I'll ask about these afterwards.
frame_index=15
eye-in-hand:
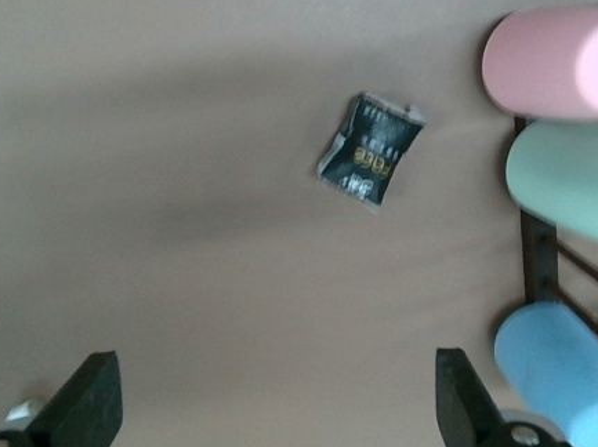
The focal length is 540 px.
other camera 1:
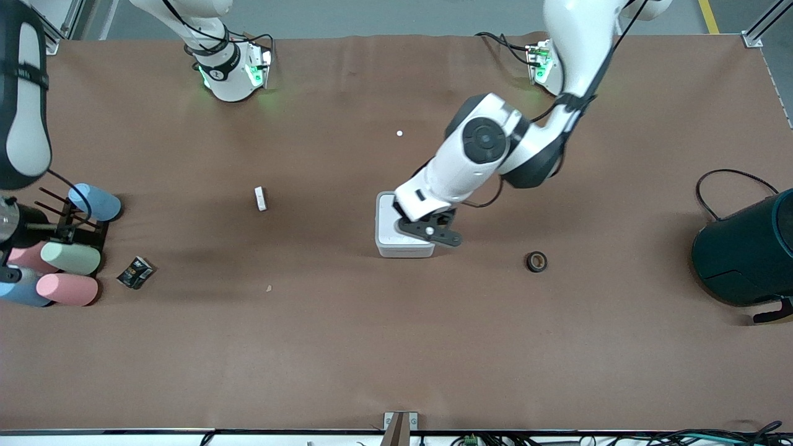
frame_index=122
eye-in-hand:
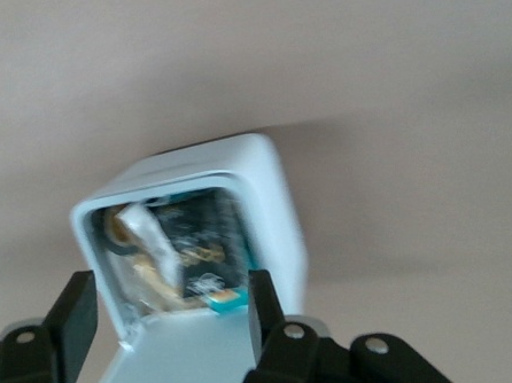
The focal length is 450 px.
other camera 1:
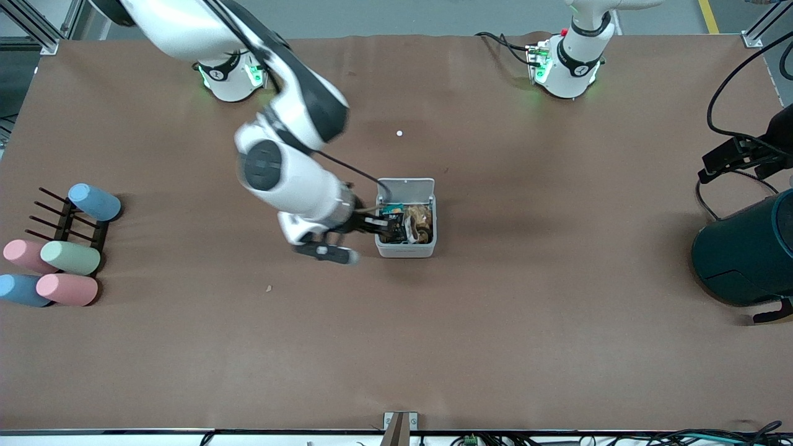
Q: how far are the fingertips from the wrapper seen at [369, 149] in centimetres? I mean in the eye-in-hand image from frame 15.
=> Approx. 24.9 cm.
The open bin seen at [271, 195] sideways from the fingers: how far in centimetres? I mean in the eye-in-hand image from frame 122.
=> Right: 6.8 cm.
